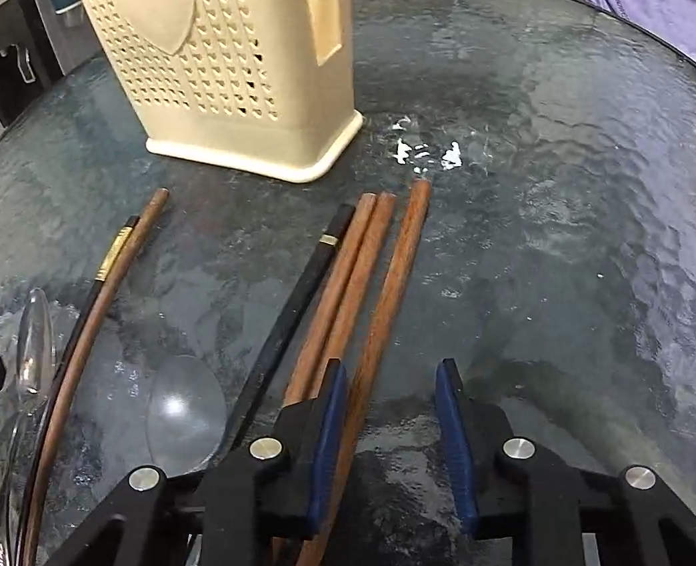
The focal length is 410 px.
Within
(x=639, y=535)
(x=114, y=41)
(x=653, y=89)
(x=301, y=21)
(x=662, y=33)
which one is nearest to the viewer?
(x=639, y=535)

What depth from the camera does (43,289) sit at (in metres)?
0.18

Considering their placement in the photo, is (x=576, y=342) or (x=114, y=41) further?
(x=114, y=41)

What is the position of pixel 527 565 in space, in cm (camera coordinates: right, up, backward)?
(2.3, -3.9, -4.3)

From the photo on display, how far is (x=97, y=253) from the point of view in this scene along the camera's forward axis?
19.2 centimetres

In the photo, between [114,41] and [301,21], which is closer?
[301,21]

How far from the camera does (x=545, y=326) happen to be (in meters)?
0.14

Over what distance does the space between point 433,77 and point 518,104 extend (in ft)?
0.20

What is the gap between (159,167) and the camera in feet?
0.74

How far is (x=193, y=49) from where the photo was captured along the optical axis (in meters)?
0.15

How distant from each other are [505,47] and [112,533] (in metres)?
0.35

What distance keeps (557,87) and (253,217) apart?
0.22m

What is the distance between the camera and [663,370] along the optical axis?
0.12m

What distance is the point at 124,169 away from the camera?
231mm

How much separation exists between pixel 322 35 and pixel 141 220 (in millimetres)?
124

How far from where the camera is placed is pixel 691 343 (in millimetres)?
123

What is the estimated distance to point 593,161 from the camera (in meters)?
0.19

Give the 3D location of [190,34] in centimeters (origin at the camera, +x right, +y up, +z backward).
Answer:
(-7.0, 10.4, -14.3)

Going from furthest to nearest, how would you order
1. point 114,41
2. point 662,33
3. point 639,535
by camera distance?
point 662,33
point 114,41
point 639,535

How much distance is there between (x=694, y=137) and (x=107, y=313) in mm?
366

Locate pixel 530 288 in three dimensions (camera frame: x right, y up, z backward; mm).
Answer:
(71, -3, -150)

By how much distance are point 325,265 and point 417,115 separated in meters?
0.12
